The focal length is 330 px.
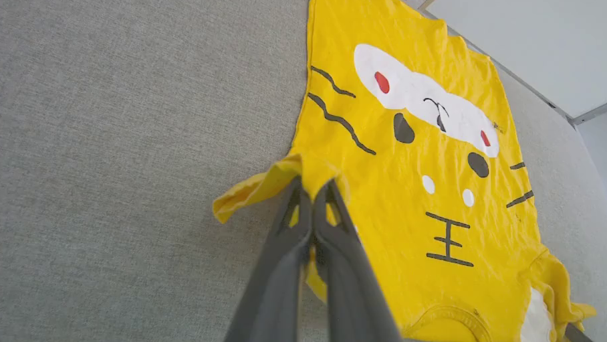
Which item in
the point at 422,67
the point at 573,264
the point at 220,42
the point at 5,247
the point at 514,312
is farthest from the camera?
the point at 573,264

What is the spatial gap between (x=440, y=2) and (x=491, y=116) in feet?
3.001

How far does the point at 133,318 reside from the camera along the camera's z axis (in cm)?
17.6

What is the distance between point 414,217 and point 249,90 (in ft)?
0.569

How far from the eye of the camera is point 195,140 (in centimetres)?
21.4

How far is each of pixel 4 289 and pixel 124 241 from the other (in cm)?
5.6

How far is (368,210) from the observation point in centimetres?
25.8

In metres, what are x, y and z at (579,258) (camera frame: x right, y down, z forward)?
(0.372, 0.117, 0.434)

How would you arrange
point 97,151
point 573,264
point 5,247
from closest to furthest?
1. point 5,247
2. point 97,151
3. point 573,264

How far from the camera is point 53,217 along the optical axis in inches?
6.59

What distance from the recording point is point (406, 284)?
259 mm

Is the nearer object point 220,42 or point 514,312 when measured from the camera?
point 220,42

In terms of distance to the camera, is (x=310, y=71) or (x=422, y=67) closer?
(x=310, y=71)

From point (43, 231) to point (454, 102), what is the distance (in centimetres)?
39.7

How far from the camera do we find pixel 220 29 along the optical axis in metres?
0.251

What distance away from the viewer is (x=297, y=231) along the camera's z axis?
80 millimetres

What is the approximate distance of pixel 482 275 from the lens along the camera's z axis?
1.000 feet

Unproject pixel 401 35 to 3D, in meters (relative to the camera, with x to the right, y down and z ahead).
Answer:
(0.117, -0.164, 0.388)

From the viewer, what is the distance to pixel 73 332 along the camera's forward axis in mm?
162

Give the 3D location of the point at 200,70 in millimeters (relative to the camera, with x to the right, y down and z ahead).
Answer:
(-73, -72, 231)

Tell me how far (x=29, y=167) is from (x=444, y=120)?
357mm

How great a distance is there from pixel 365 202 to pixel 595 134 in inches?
105.68

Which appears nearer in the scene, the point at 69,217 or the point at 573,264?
the point at 69,217
